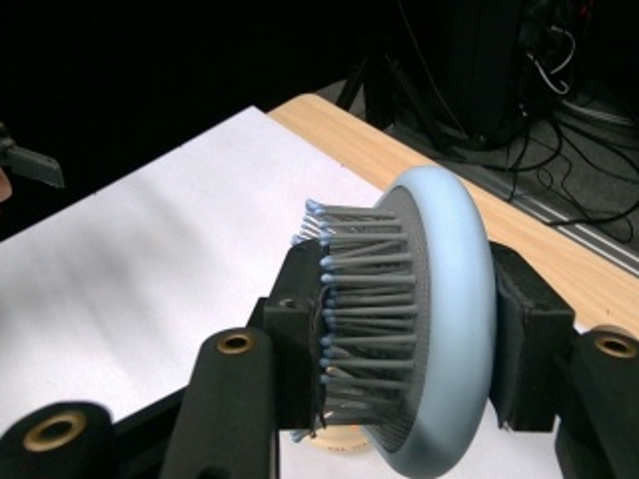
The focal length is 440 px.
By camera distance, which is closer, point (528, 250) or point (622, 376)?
point (622, 376)

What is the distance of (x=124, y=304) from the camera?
0.457 metres

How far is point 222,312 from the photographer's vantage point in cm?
43.0

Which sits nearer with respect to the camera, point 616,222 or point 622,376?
point 622,376

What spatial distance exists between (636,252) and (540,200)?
1.012 ft

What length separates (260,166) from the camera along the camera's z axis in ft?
1.846

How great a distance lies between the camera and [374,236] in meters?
0.093

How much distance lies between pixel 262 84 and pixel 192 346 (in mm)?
1078

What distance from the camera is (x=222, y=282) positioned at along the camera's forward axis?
45.4cm

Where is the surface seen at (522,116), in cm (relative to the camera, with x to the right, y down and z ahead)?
(69.4, -42.1, 143.2)

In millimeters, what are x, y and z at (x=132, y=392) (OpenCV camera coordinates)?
(-163, 134, 393)

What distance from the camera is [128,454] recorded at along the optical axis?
0.064m

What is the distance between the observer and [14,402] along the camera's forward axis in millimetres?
407

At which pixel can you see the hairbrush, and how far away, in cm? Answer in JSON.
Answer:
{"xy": [432, 320], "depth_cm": 7.8}

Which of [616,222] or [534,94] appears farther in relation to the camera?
[534,94]

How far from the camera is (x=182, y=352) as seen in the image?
410 millimetres

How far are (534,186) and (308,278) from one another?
1.488 m
